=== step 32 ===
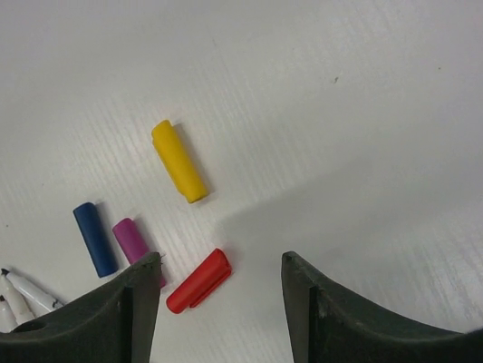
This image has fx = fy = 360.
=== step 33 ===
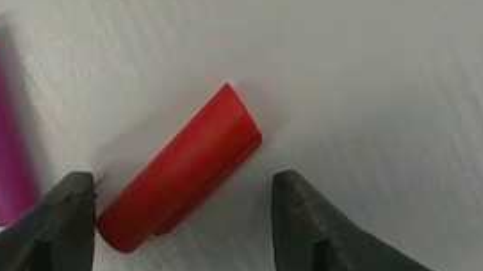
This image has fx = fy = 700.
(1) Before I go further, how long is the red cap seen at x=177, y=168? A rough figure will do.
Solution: 4 cm
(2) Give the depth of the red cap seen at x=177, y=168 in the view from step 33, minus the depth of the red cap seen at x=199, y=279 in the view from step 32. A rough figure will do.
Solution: -4 cm
